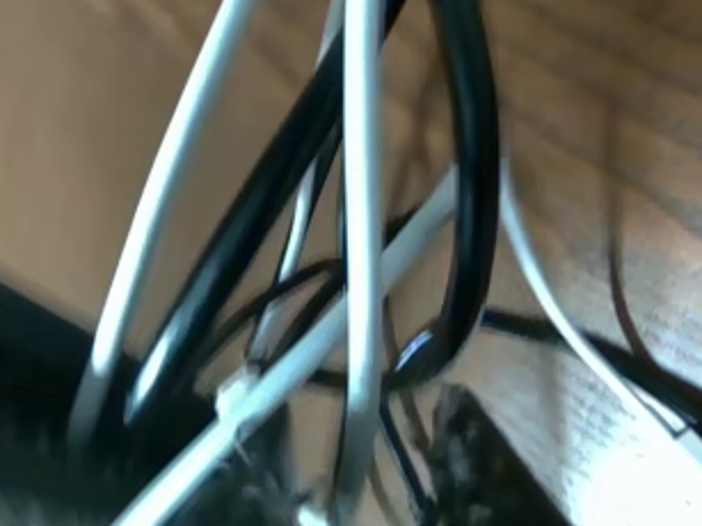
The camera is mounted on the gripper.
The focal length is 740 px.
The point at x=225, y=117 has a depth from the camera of 27 cm.
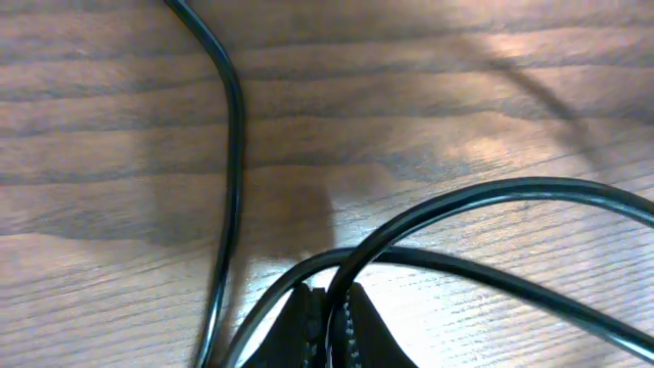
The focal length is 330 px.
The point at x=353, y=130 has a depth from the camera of 11 cm.
